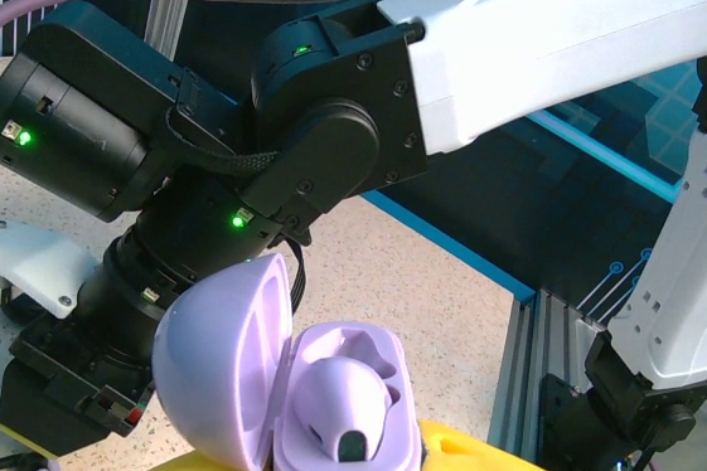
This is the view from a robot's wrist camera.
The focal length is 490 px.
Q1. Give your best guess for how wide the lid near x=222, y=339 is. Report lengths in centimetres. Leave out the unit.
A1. 1.9

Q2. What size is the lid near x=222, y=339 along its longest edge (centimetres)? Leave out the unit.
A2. 2.9

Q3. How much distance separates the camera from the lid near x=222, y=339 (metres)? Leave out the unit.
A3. 0.066

